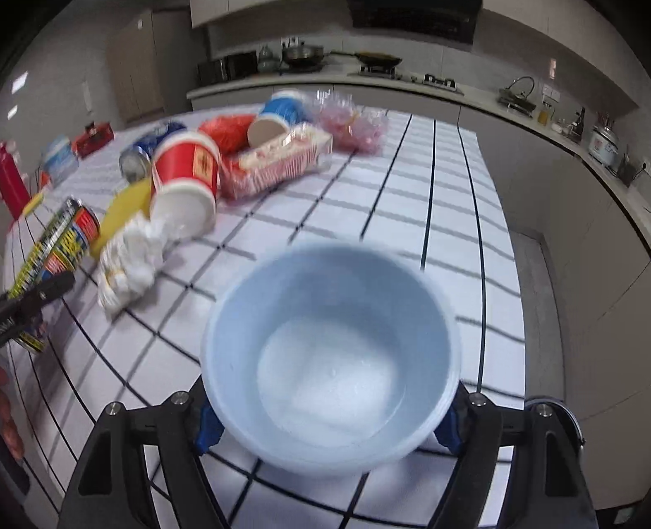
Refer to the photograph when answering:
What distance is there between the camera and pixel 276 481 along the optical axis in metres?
0.08

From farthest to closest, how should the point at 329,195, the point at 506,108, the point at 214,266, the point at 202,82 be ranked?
the point at 202,82 > the point at 506,108 > the point at 329,195 > the point at 214,266

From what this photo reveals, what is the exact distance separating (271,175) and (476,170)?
0.805 feet

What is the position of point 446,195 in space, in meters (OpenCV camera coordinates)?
(0.116, -0.068, 0.218)

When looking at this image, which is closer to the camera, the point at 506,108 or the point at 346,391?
the point at 346,391

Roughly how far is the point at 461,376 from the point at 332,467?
0.09 meters

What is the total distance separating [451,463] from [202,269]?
0.612 feet

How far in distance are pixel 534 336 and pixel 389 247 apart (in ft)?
4.45

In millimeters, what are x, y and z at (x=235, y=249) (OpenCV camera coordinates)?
(-64, -11, 173)

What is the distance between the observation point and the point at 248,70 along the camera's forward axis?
1619mm

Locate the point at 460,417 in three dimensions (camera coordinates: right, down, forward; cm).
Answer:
(4.4, 4.9, 6.2)

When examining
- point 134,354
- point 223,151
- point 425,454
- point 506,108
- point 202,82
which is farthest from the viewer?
point 202,82

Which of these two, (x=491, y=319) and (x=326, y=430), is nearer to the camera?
(x=326, y=430)

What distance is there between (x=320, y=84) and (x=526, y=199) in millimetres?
1522

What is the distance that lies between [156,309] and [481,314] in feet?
0.68

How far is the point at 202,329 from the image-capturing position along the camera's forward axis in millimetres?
131

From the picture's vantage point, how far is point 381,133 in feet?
0.85

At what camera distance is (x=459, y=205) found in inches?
8.18

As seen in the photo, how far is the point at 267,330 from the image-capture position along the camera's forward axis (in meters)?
0.11

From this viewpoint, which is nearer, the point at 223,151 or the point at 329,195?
the point at 329,195

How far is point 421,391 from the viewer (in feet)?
0.26

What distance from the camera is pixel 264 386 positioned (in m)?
0.10

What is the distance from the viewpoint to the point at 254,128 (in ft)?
0.81
